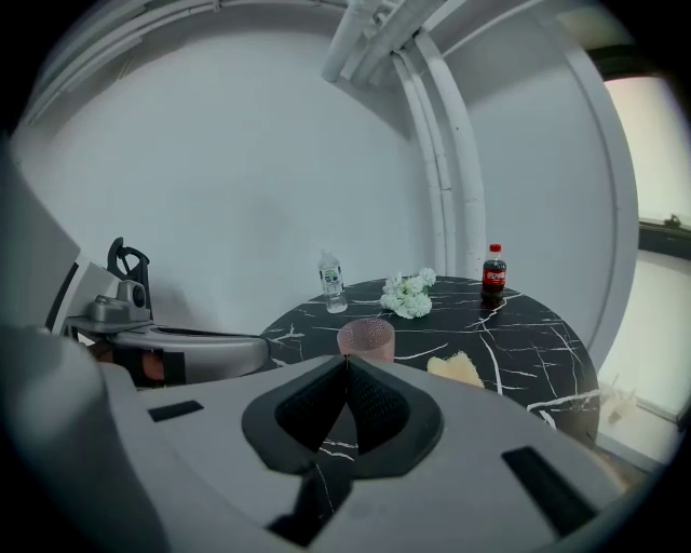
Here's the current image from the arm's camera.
- what depth is point (247,199) at
(in m)
- Approximately 0.661 meters.
- depth of point (344,230) relative to point (249,272), how much more
(in m)
- Approximately 0.133 meters.
- Identify the one closer to the camera: point (228,234) or point (433,320).
- Point (433,320).
- So how far away from us is point (343,214) in this picture? (in m)
- Approximately 0.838 meters.
- How far away from the viewer does point (400,231) sit? (in m)
- Approximately 0.971 meters.
- Report the point-to-point distance between point (247,199) and point (400,231). (in m)
- Approximately 0.861 meters.
